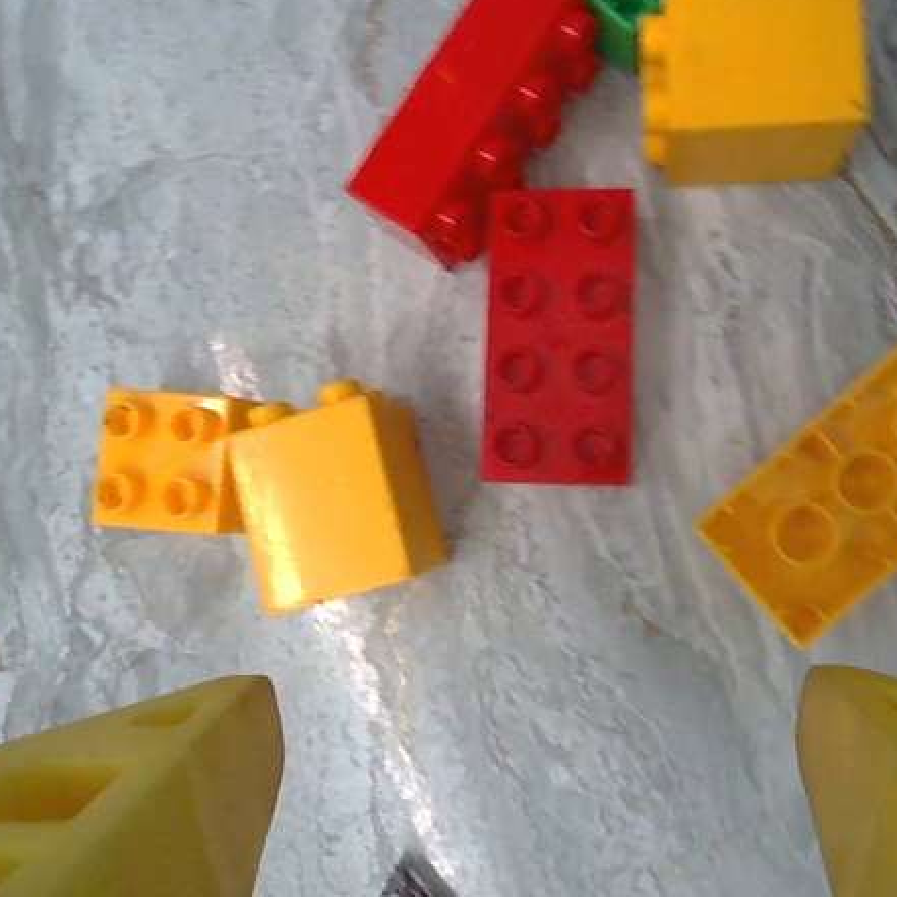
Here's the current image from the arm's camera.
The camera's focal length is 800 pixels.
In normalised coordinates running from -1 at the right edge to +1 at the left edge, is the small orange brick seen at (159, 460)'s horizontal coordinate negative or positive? positive
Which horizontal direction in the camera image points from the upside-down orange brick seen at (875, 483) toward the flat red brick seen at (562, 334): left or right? left
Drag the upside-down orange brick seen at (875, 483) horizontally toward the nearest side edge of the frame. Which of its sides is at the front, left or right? right
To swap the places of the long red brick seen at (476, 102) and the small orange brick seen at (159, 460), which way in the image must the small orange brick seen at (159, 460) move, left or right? right
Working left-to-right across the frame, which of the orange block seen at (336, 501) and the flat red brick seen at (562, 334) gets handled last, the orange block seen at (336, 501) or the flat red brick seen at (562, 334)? the flat red brick
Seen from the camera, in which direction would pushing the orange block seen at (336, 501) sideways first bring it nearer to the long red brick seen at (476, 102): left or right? right
